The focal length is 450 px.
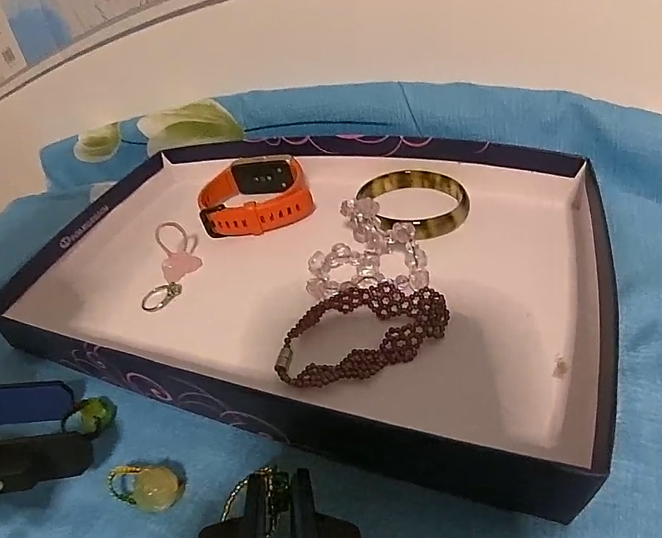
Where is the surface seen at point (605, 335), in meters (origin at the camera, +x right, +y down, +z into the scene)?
(0.091, 0.016, 0.128)

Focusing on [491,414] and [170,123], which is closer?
[491,414]

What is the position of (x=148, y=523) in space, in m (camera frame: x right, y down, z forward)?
(-0.060, 0.083, 0.123)

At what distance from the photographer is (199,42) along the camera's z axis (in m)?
0.357

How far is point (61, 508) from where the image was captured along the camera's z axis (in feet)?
0.427

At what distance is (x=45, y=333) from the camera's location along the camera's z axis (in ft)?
0.569

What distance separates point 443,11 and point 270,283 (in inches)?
9.05

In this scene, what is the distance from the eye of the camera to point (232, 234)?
25.2 centimetres

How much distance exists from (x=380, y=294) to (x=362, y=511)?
8.7 cm

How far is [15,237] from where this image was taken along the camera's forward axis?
14.32 inches

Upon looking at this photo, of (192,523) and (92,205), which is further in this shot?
(92,205)

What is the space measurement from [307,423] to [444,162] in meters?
0.182

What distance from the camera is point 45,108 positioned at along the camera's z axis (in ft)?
1.545

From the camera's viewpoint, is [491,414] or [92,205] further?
[92,205]

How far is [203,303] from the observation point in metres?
0.210

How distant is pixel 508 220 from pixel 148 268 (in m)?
0.199

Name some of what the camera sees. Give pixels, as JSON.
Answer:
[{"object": "thin green-gold beaded strand", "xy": [264, 493]}]

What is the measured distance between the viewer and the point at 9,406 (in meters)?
0.147
